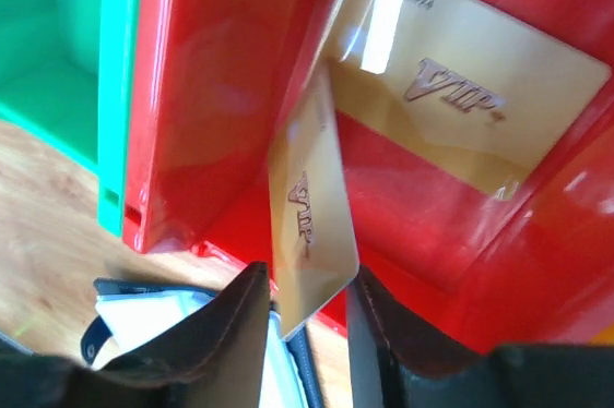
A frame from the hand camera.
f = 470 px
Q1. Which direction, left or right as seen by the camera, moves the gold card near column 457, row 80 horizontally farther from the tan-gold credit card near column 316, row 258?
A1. Right

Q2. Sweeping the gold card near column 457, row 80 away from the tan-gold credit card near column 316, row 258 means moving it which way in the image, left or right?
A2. Right

